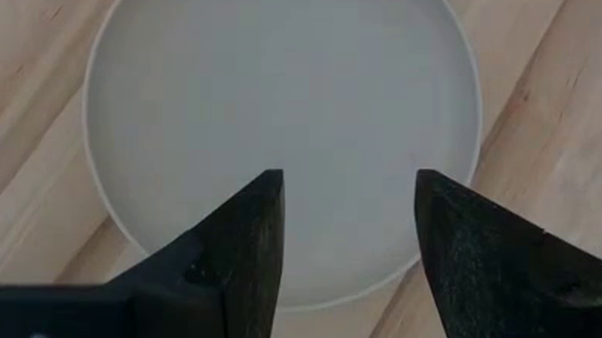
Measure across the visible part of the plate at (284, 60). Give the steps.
True span: about 21.2 cm
Opposite edges: (103, 28), (467, 180)
Apparent span = sqrt((467 - 103)^2 + (180 - 28)^2) = 394 px
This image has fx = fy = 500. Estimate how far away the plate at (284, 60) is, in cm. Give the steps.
Distance = focal length * true span / apparent span = 500 * 21.2 / 394 = 26.9 cm
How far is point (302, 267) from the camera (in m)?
0.272
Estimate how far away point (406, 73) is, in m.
0.285
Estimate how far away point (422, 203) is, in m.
0.100
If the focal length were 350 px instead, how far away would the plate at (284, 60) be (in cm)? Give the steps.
Distance = focal length * true span / apparent span = 350 * 21.2 / 394 = 18.8 cm
